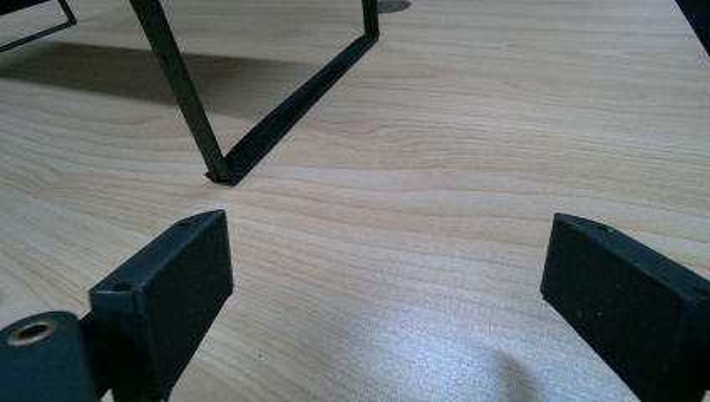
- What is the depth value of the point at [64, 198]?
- It's roughly 0.210 m from the lens.
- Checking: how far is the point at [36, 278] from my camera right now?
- The camera is 0.167 m from the point at [36, 278].
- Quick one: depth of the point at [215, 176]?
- That's 0.213 m.
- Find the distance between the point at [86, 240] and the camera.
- 0.184 m from the camera.
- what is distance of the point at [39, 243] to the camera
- Approximately 0.184 m.
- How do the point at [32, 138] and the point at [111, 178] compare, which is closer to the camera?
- Looks like the point at [111, 178].
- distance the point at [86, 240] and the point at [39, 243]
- Close to 0.024 m.
